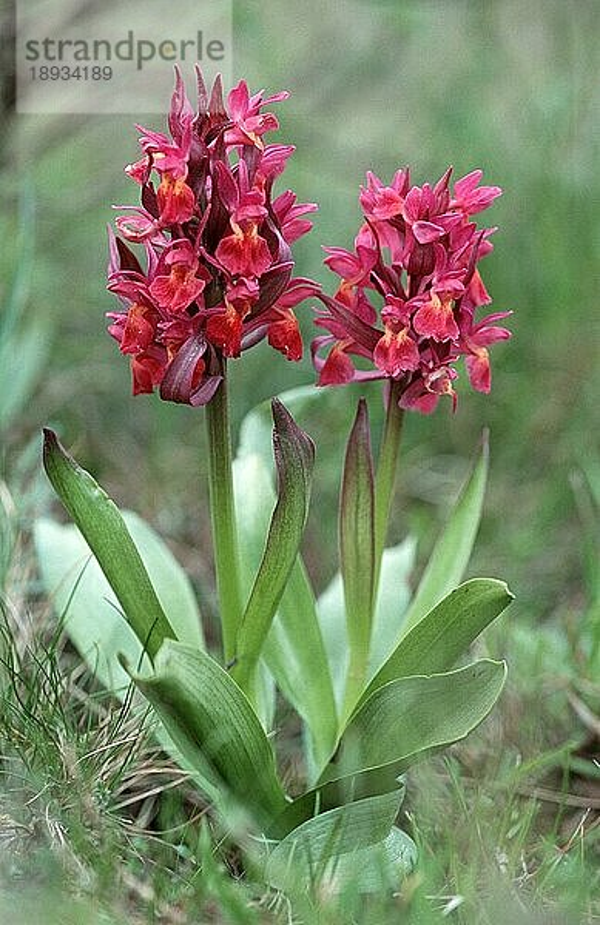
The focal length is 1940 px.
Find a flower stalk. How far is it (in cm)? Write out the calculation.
Location: (222, 518)
Edges: (222, 380), (232, 660)
Size in the image = sqrt((232 - 222)**2 + (660 - 380)**2) = 280 px
Physical size ~ 6.3 cm
Distance = focal length * physical size / size in the image = 1940 * 6.3 / 280 = 43.6 cm
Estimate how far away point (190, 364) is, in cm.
40.6
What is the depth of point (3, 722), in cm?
42.7
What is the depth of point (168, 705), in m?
0.408
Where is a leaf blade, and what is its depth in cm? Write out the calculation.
Location: (452, 544)
Edges: (407, 631), (486, 435)
Size in the image = sqrt((486 - 407)**2 + (631 - 435)**2) = 211 px
Physical size ~ 5.2 cm
Distance = focal length * physical size / size in the image = 1940 * 5.2 / 211 = 47.8 cm
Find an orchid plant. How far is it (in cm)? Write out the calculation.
Location: (259, 566)
Edges: (259, 97), (315, 881)
Size in the image = sqrt((315 - 259)**2 + (881 - 97)**2) = 786 px
Physical size ~ 17.2 cm
Distance = focal length * physical size / size in the image = 1940 * 17.2 / 786 = 42.5 cm
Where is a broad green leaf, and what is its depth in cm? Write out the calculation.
Location: (289, 617)
Edges: (239, 457), (326, 759)
Size in the image = sqrt((326 - 239)**2 + (759 - 457)**2) = 314 px
Physical size ~ 7.6 cm
Distance = focal length * physical size / size in the image = 1940 * 7.6 / 314 = 47.0 cm
